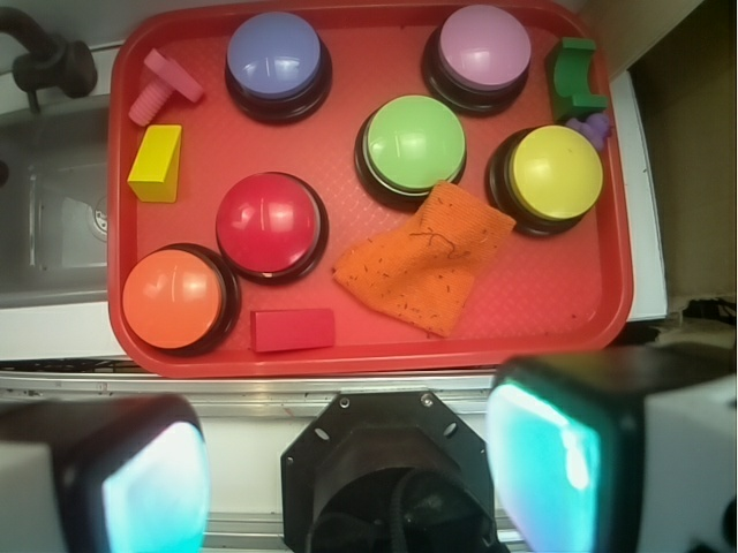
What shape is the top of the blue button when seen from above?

Round, like a dome

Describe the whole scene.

A red tray sits beside a grey sink and holds six colourful push buttons, an orange cloth and several small toy pieces, including a yellow block, a red block and a green curved piece. Two gripper fingers with glowing teal pads show at the bottom corners, with a black mount between them.

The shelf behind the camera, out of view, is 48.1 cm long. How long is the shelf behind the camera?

The shelf is 48.1 cm long.

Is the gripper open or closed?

The gripper is open.

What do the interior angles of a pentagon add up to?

The interior angles of a pentagon add up to 540 degrees.

Distance of the orange rag near [427, 258] from camera < 40 cm? Answer in JSON.

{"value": true}

Range to the red tray near [600, 305]? (in cm) Answer in JSON.

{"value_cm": 29.8}

